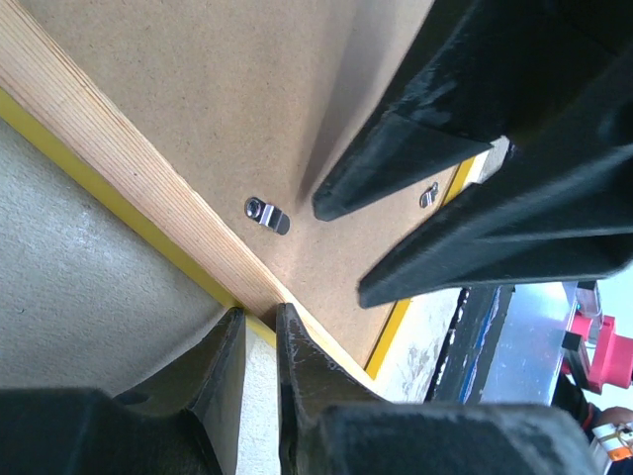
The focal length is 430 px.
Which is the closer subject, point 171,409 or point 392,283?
point 171,409

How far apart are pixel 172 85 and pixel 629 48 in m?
0.104

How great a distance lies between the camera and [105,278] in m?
0.116

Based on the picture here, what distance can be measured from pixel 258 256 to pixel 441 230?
0.065 m

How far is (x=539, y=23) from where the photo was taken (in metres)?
0.124

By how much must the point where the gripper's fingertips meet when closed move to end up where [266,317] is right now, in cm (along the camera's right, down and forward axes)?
(0.1, 0.2, 0.3)

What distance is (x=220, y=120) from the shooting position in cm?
13.0

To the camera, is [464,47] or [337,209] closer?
[464,47]

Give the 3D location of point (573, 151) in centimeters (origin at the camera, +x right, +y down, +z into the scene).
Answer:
(5.4, -1.8, 9.4)

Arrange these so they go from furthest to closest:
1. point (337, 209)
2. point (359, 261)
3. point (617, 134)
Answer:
point (359, 261), point (337, 209), point (617, 134)

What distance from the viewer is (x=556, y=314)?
670mm

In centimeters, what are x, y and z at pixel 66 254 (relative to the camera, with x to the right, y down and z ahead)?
(-6.6, 0.5, 10.7)

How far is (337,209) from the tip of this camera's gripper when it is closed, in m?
0.047

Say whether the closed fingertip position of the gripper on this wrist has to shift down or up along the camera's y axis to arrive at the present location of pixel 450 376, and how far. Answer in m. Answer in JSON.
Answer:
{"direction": "down", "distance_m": 0.087}

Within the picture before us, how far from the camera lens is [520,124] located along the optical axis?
0.150m

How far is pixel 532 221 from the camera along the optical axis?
11.6cm

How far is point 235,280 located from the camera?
13.3cm

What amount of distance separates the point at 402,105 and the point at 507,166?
3.9 cm

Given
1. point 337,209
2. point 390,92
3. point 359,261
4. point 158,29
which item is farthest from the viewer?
point 359,261

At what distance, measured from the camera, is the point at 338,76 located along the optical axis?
173 millimetres

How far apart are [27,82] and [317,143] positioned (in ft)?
0.348

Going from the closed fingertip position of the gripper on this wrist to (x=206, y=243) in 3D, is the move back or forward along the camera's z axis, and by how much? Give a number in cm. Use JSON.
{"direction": "back", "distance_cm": 2.6}

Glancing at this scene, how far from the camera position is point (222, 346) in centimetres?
9.9

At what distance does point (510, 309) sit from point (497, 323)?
0.038 m

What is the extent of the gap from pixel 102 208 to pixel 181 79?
0.042m

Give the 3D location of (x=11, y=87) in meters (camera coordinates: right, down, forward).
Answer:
(-0.060, -0.029, 0.078)

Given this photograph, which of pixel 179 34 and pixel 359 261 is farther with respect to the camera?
pixel 359 261
